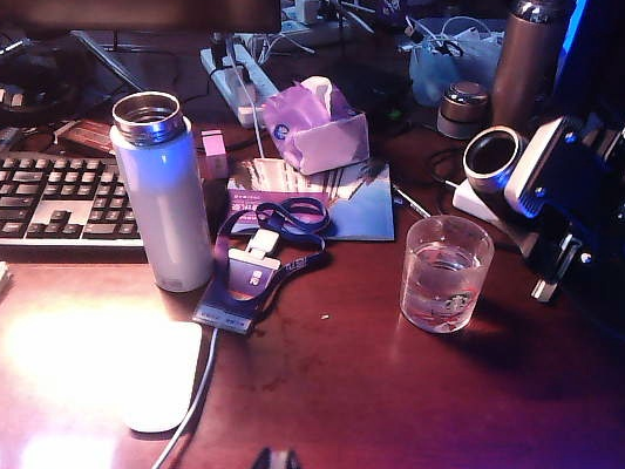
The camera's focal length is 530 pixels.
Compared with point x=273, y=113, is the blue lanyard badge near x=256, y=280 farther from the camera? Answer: No
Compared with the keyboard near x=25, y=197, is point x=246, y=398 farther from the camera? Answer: No
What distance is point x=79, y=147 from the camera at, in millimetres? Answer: 726 mm
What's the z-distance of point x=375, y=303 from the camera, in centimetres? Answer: 55.2 cm
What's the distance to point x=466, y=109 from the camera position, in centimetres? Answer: 74.5 cm
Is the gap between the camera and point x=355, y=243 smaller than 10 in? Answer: No
